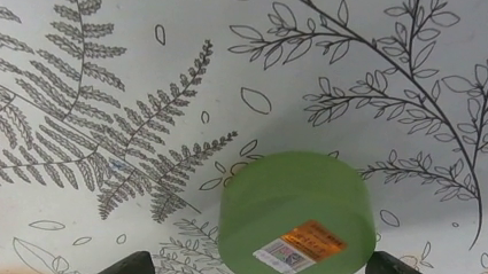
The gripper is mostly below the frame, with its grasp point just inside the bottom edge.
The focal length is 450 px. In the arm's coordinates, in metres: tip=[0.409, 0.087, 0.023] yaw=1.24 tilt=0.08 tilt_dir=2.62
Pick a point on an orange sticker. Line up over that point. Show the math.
Orange sticker: pixel (311, 239)
Where the gripper would land: (256, 261)
Error right in the image ≈ 0.017 m
Error up in the image ≈ 0.014 m
Image right, in the arm's axes = (cos(yaw), sin(yaw)) = (cos(1.24), sin(1.24)) = (0.325, 0.946)
Image up, in the arm's axes = (-sin(yaw), cos(yaw)) = (-0.946, 0.325)
Move = error right * image right + error up * image up = 0.017 * (0.325, 0.946) + 0.014 * (-0.946, 0.325) = (-0.008, 0.021) m
Target = tip + move = (0.409, 0.087) + (-0.008, 0.021) = (0.401, 0.108) m
Length of the move = sqrt((-0.008)^2 + 0.021^2) = 0.022 m
Lined up to begin with (within 0.02 m)? 0.022 >= 0.02, so no
